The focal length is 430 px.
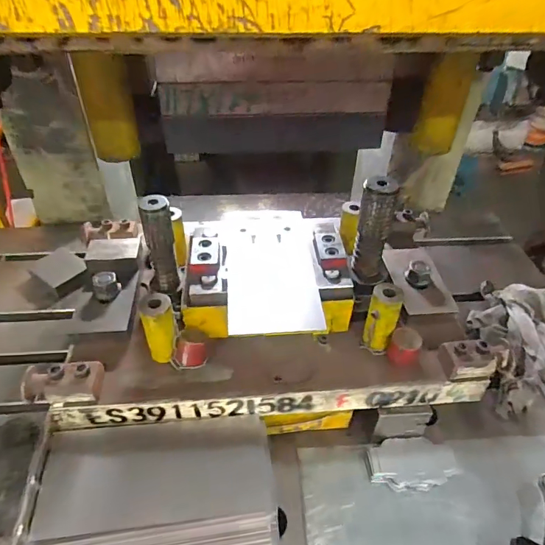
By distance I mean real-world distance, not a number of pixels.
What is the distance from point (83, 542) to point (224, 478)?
17.4cm

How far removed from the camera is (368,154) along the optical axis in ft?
3.868

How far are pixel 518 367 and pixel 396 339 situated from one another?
1.035 ft

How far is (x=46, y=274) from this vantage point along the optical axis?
870 millimetres

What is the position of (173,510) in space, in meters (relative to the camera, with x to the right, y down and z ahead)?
(-0.125, 0.300, 0.544)

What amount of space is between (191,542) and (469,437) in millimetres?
435

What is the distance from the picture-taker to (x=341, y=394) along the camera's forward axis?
1.893 feet

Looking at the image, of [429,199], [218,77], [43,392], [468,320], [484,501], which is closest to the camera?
[218,77]

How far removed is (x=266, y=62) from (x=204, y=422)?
43.7 centimetres

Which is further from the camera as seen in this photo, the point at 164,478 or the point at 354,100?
the point at 164,478

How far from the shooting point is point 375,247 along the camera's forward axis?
64.3cm

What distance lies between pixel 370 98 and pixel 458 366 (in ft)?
1.162

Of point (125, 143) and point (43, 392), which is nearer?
point (125, 143)

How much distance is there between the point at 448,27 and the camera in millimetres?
172

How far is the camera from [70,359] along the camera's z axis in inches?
23.58

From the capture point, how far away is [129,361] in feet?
1.942

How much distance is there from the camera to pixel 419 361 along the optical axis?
0.595m

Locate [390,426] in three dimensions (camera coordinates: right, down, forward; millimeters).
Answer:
(165, 216, 604)

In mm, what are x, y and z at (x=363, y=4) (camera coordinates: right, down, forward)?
(35, -102, 164)

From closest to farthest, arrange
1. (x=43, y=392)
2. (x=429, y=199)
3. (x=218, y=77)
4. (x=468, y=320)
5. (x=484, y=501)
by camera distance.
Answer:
1. (x=218, y=77)
2. (x=43, y=392)
3. (x=484, y=501)
4. (x=468, y=320)
5. (x=429, y=199)

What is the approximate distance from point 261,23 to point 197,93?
0.831 ft

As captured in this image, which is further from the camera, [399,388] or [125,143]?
[399,388]

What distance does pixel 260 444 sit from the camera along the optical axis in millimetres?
570
